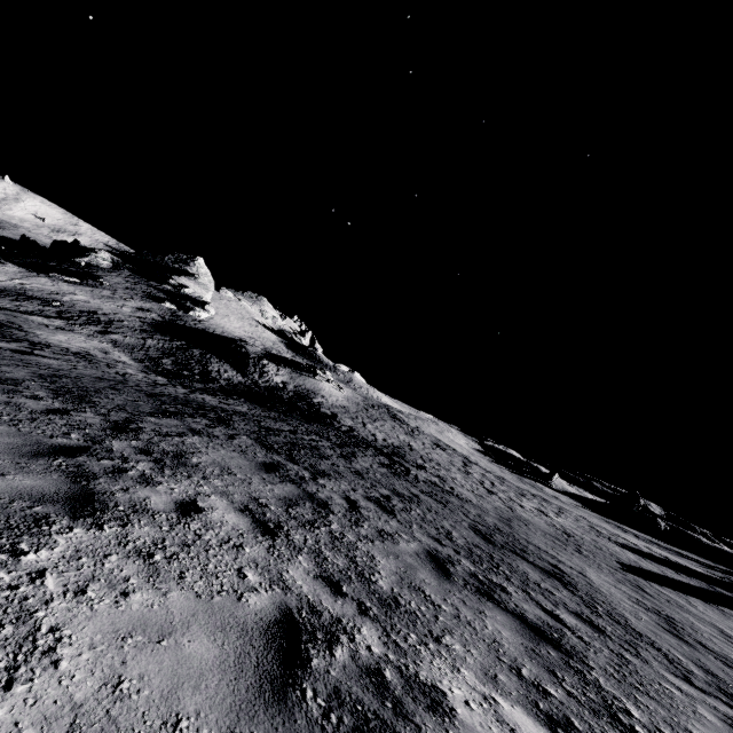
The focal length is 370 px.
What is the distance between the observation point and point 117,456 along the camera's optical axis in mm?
5508

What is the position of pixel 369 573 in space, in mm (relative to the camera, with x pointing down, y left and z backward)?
(2726, -38, -4832)

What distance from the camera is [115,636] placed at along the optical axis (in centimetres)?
219

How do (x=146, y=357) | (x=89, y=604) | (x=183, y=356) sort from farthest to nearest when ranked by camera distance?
(x=183, y=356), (x=146, y=357), (x=89, y=604)

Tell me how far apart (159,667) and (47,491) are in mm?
2509

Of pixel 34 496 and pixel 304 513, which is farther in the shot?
pixel 304 513

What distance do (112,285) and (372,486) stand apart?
54.7 m

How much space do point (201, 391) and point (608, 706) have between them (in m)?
22.1

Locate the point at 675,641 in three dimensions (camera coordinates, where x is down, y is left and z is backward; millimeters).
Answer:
(5378, -6027, -7156)

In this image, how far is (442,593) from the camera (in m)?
5.09

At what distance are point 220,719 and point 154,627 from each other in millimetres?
775

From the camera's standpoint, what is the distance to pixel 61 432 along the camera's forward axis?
5641mm

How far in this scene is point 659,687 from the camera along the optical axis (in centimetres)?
477

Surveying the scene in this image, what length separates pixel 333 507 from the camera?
707 cm

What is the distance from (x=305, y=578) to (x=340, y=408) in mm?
32356

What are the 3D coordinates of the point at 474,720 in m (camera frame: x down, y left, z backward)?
(2.57, -0.78, -2.66)

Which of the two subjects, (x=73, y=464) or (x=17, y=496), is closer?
(x=17, y=496)

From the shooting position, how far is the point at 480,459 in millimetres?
47312

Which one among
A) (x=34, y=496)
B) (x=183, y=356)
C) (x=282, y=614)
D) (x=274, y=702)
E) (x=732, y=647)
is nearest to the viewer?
(x=274, y=702)

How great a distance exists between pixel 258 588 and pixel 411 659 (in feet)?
4.98

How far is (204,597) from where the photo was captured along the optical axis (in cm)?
292

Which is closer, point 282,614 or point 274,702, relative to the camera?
point 274,702

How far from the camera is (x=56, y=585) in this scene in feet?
7.82
